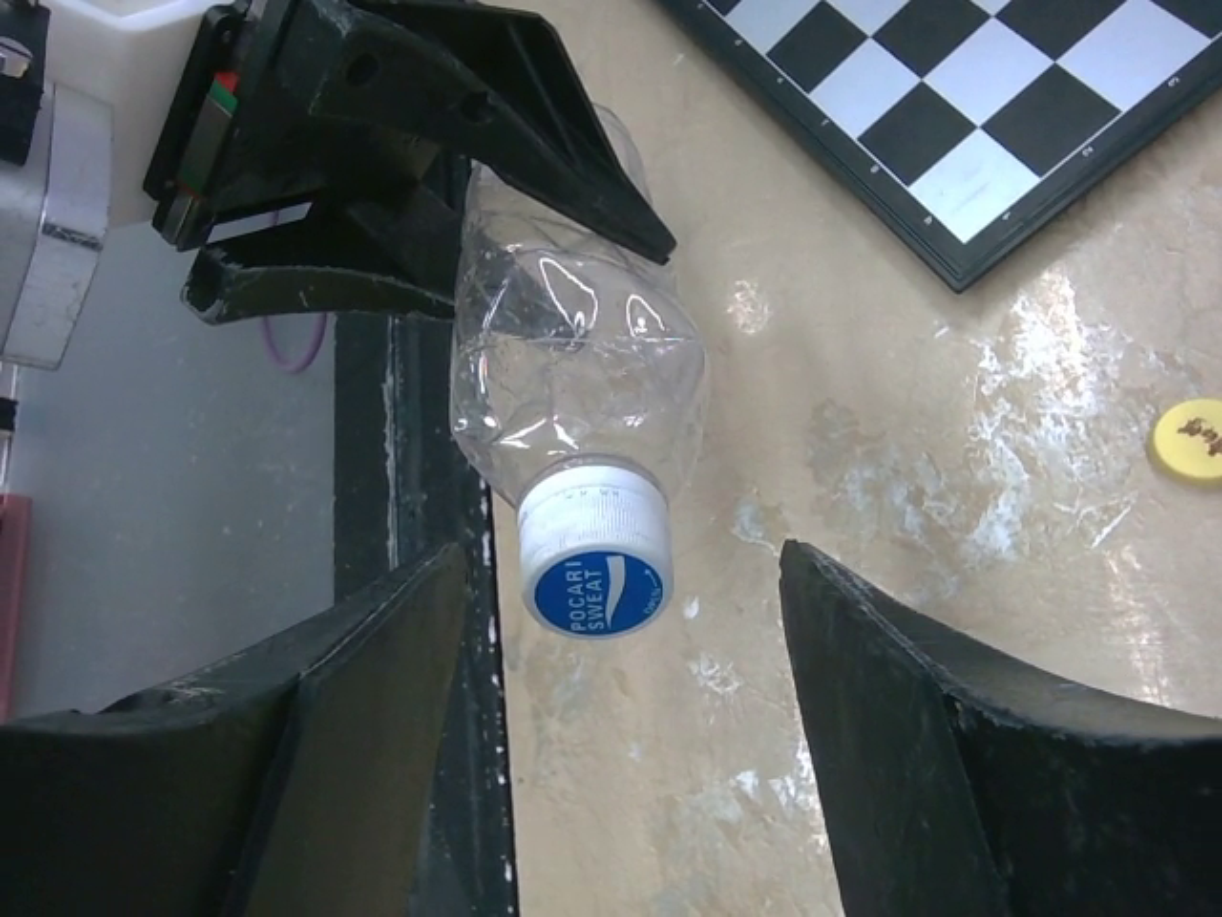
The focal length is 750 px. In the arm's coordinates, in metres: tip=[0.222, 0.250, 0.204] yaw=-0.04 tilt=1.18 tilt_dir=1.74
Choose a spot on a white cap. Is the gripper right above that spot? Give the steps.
White cap: pixel (592, 520)
Spot straight below the gripper: (619, 560)
Offset right in the picture: about 0.001 m
Offset up in the picture: about 0.006 m
Picture right, in the arm's axes = (cos(yaw), sin(yaw)) = (cos(-0.04), sin(-0.04)) = (0.999, -0.040)
Picture up, in the arm's axes = (-sin(yaw), cos(yaw)) = (0.040, 0.999)
Move = offset right * picture right + offset up * picture up = 0.001 * (0.999, -0.040) + 0.006 * (0.040, 0.999) = (0.001, 0.006) m
Target = tip + move = (0.222, 0.250) + (0.001, 0.006) = (0.223, 0.256) m
Distance to move = sqrt(0.001^2 + 0.006^2) = 0.006 m
Lined up (within 0.02 m)? 0.006 < 0.02, so yes
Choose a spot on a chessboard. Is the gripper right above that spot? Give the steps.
Chessboard: pixel (969, 115)
Spot straight below the gripper: (619, 560)
Offset right in the picture: about 0.076 m
Offset up in the picture: about 0.198 m
Picture right, in the arm's axes = (cos(yaw), sin(yaw)) = (cos(-0.04), sin(-0.04)) = (0.999, -0.040)
Picture up, in the arm's axes = (-sin(yaw), cos(yaw)) = (0.040, 0.999)
Move = offset right * picture right + offset up * picture up = 0.076 * (0.999, -0.040) + 0.198 * (0.040, 0.999) = (0.084, 0.195) m
Target = tip + move = (0.222, 0.250) + (0.084, 0.195) = (0.306, 0.445) m
Distance to move = sqrt(0.084^2 + 0.195^2) = 0.212 m
Lined up (within 0.02 m)? 0.212 >= 0.02, so no
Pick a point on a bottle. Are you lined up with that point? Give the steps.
Bottle: pixel (579, 383)
Spot straight below the gripper: (619, 560)
Offset right in the picture: about -0.014 m
Offset up in the picture: about 0.042 m
Picture right, in the arm's axes = (cos(yaw), sin(yaw)) = (cos(-0.04), sin(-0.04)) = (0.999, -0.040)
Picture up, in the arm's axes = (-sin(yaw), cos(yaw)) = (0.040, 0.999)
Move = offset right * picture right + offset up * picture up = -0.014 * (0.999, -0.040) + 0.042 * (0.040, 0.999) = (-0.012, 0.043) m
Target = tip + move = (0.222, 0.250) + (-0.012, 0.043) = (0.210, 0.293) m
Distance to move = sqrt((-0.012)^2 + 0.043^2) = 0.045 m
Lined up (within 0.02 m)? 0.045 >= 0.02, so no
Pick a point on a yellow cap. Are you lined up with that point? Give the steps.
Yellow cap: pixel (1186, 440)
Spot straight below the gripper: (619, 560)
Offset right in the picture: about 0.130 m
Offset up in the picture: about 0.055 m
Picture right, in the arm's axes = (cos(yaw), sin(yaw)) = (cos(-0.04), sin(-0.04)) = (0.999, -0.040)
Picture up, in the arm's axes = (-sin(yaw), cos(yaw)) = (0.040, 0.999)
Move = offset right * picture right + offset up * picture up = 0.130 * (0.999, -0.040) + 0.055 * (0.040, 0.999) = (0.132, 0.050) m
Target = tip + move = (0.222, 0.250) + (0.132, 0.050) = (0.354, 0.300) m
Distance to move = sqrt(0.132^2 + 0.050^2) = 0.141 m
Lined up (within 0.02 m)? 0.141 >= 0.02, so no
